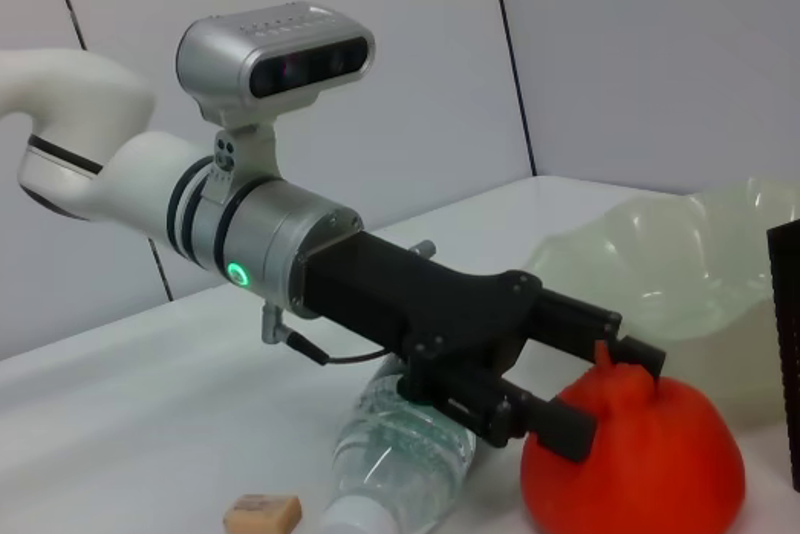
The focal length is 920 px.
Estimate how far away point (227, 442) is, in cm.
55.7
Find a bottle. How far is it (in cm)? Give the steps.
Pixel: (404, 456)
Endpoints: (335, 452), (445, 514)
Span in the image = sqrt((445 - 335)^2 + (514 - 452)^2) = 126 px
Real span: about 5.4 cm
Depth = focal length * real span / span in the image = 920 * 5.4 / 126 = 39.4 cm
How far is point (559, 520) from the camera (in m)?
0.363
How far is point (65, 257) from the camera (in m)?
0.867
